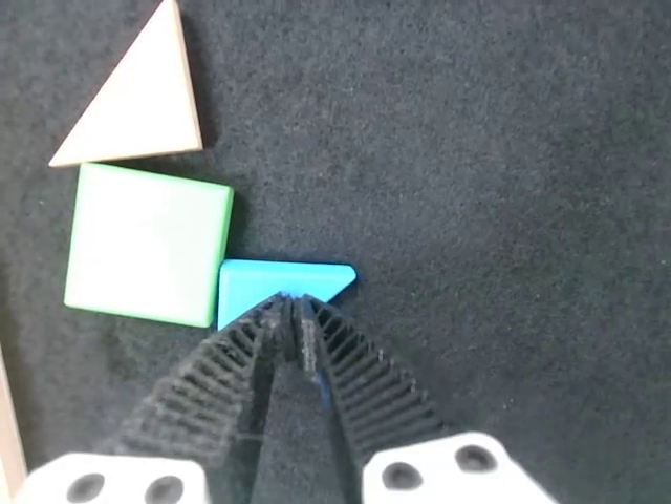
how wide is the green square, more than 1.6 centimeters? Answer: yes
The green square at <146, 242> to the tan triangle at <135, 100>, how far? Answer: They're about 3.5 centimeters apart.
